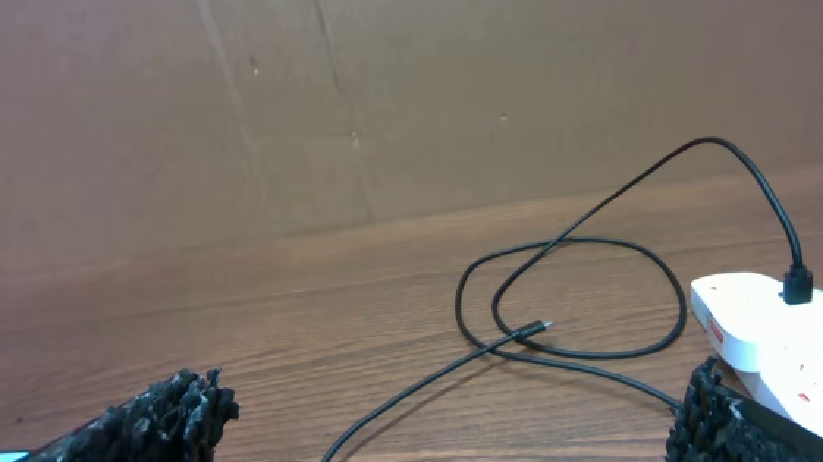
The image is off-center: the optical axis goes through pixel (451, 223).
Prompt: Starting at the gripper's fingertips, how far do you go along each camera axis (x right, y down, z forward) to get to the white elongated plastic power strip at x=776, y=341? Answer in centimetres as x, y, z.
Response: (18.2, 3.1, 16.9)

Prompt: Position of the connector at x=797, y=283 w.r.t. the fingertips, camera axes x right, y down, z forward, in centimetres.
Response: (19.9, 0.0, 17.6)

